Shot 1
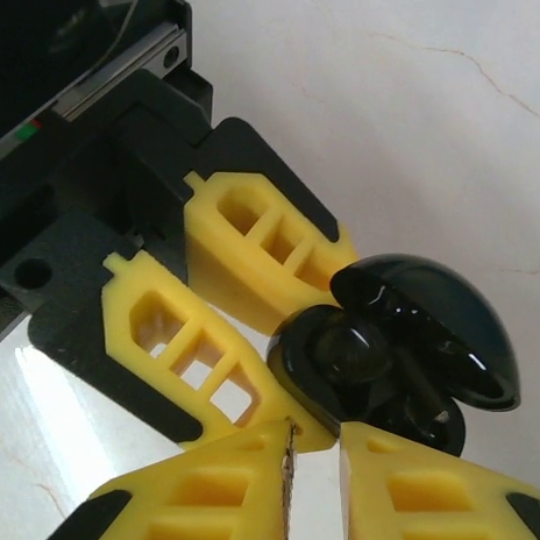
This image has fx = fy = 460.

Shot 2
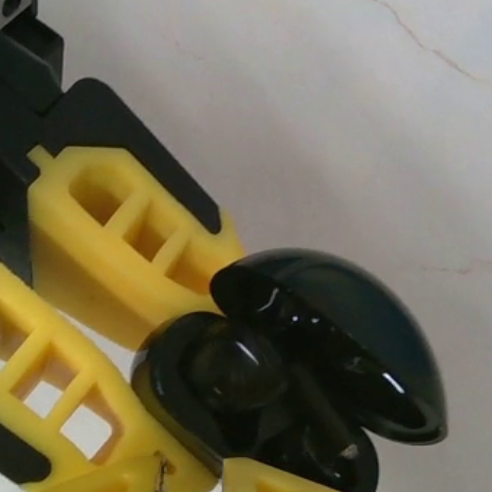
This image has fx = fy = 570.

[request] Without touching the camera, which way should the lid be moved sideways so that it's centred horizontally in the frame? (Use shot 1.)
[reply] left
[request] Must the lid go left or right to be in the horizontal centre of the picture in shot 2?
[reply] left
